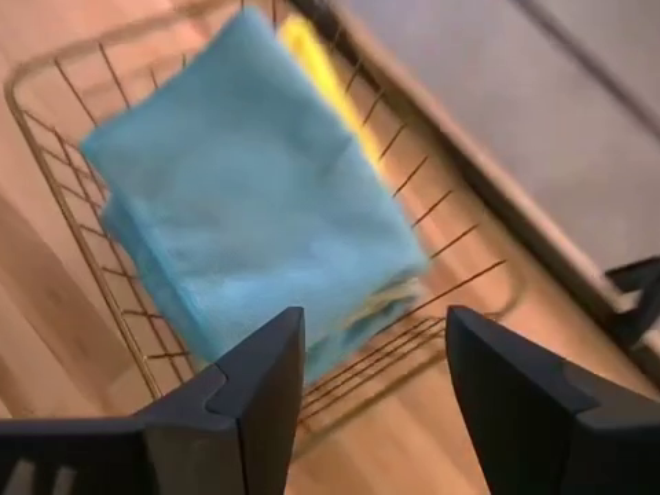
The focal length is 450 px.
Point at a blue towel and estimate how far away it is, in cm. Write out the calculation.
Position in the image: (246, 219)
Opposite edges: (155, 89), (354, 351)
Apparent size = √((354 - 155)² + (351 - 89)²) = 329 px
Physical size ≈ 20.9 cm
Depth = focal length · physical size / apparent size = 450 · 20.9 / 329 = 28.6 cm
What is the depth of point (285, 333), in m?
0.086
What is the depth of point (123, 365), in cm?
33.5
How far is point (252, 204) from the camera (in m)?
0.272
